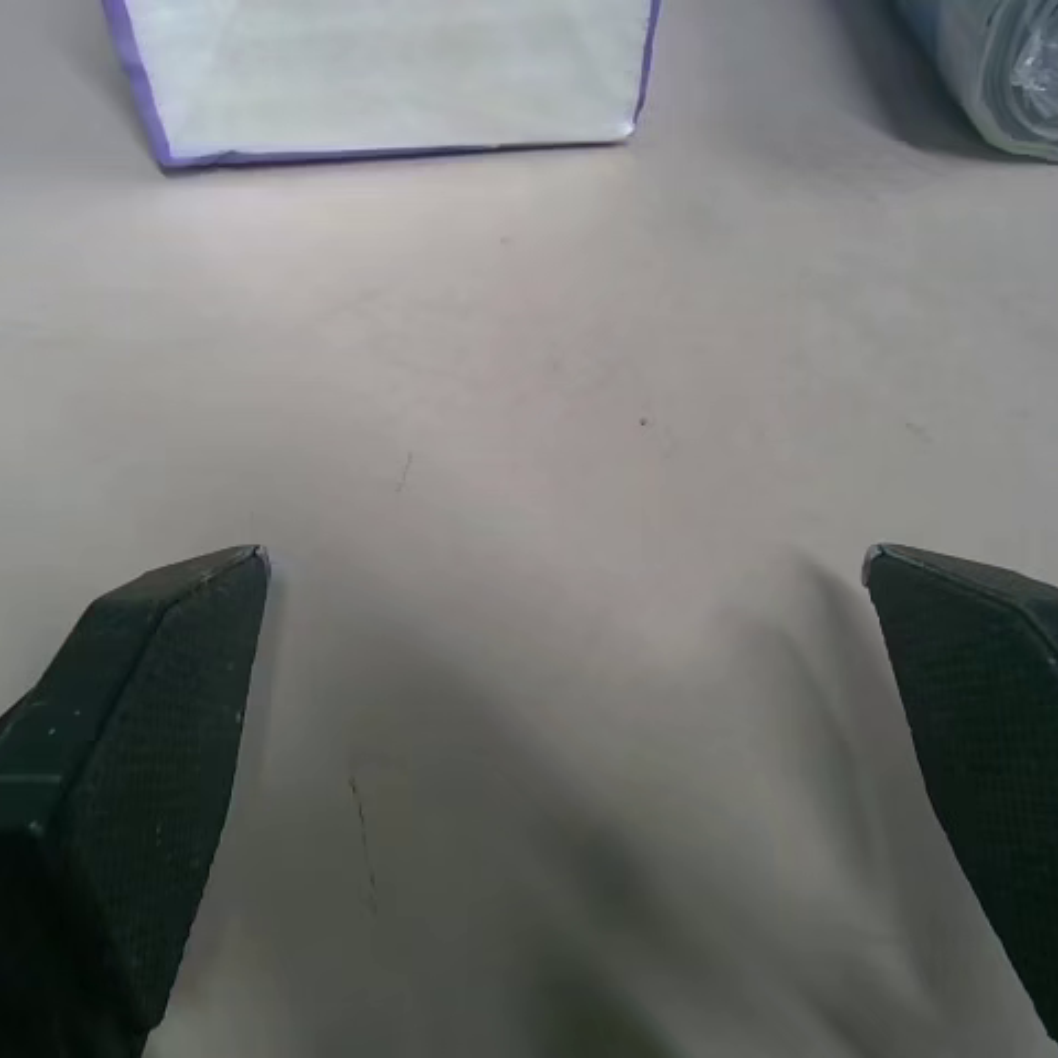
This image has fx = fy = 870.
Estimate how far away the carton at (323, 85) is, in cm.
14.9
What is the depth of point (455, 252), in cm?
14.3
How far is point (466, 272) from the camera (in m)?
0.14
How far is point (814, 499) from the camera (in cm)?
11.8
